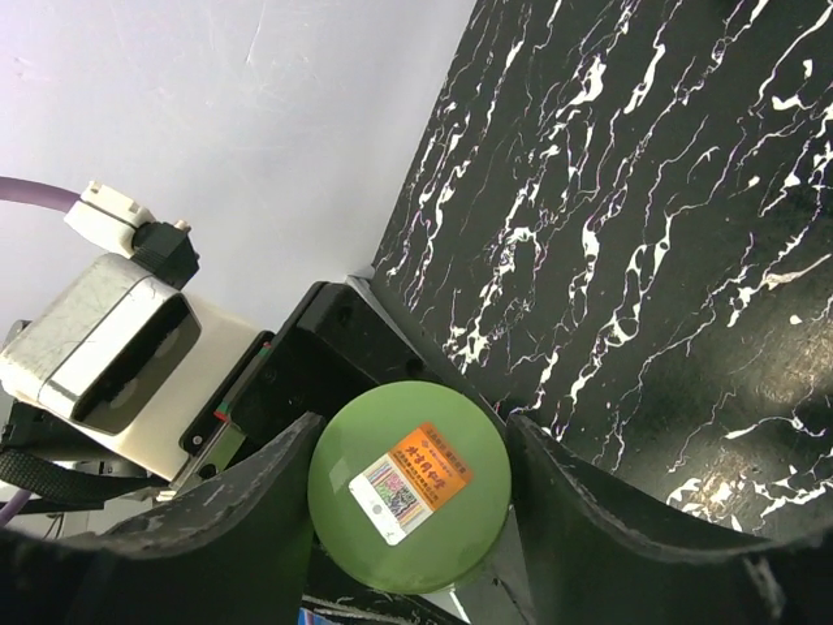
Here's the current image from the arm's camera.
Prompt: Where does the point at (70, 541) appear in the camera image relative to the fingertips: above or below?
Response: below

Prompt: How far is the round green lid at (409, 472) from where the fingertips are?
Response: 35mm

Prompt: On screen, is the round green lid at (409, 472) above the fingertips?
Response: no

